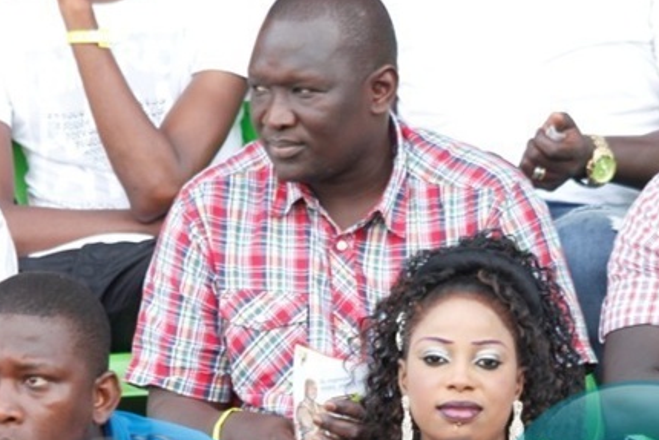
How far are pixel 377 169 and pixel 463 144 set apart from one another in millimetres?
241

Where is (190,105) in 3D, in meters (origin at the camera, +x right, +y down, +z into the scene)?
(-0.31, -0.26, 9.95)

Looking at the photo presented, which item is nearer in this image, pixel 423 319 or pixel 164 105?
pixel 423 319

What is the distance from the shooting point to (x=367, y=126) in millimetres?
8872

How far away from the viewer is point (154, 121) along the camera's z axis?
1018cm

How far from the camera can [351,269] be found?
28.9ft

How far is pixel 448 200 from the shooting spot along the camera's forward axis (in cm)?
884

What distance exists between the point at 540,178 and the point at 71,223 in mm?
1155

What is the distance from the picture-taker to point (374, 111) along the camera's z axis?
8951 millimetres

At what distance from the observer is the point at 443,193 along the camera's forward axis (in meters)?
8.87

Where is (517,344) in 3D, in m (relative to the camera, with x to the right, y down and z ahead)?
(0.34, 0.23, 7.99)

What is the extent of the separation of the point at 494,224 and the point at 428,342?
0.84 metres

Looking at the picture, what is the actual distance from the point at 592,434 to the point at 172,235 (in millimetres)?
1178

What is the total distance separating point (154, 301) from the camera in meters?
8.84

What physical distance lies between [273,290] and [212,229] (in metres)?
0.19

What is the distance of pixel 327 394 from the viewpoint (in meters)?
8.44

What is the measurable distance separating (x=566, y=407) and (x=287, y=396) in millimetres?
708

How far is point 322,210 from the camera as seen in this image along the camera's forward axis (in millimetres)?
8872

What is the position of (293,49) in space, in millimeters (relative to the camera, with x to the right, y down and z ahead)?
(-72, -343, 8830)
